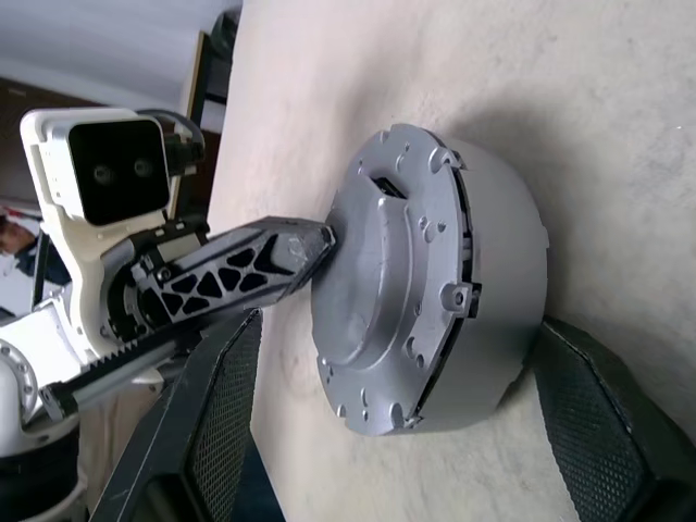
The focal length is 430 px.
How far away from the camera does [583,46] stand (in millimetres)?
105

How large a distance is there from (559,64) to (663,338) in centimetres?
7.3

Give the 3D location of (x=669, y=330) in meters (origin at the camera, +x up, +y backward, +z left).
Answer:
(-0.013, -0.082, -0.063)

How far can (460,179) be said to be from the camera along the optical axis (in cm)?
8.8

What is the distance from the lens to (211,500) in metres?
0.065

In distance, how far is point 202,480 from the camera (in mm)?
63

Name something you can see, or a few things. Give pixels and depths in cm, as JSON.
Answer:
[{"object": "motor housing", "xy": [502, 285], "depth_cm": 8.4}, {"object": "lid", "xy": [375, 272], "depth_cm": 10.5}]

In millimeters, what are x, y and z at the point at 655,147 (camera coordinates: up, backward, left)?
(23, -87, -64)

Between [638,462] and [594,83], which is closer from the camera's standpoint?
[638,462]

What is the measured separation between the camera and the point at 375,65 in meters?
0.209

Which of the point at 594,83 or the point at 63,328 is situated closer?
the point at 594,83

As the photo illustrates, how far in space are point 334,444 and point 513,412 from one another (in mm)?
107

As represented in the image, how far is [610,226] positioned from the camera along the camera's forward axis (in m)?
0.094

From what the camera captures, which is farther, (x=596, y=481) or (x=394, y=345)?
(x=394, y=345)

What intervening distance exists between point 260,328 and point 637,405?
7.5 centimetres

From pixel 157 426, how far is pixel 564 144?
108 mm

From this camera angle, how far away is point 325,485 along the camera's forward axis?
195mm

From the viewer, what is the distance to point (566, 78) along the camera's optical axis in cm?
10.9
